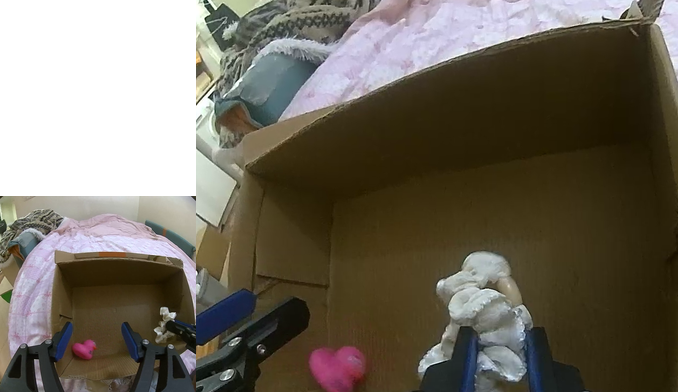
Along the viewing axis, the point at x=439, y=337 lies beyond the white frilly doll at x=483, y=306 by 0.10 m.
Comparing how far the point at x=643, y=371 and the point at x=579, y=288 are from the camera, the nearer is the point at x=643, y=371.
Weighing the point at x=589, y=172 against the point at x=620, y=84 for camera distance, the nearer is the point at x=620, y=84.
From the look of it, the point at x=638, y=45 is 0.11 m from the camera.
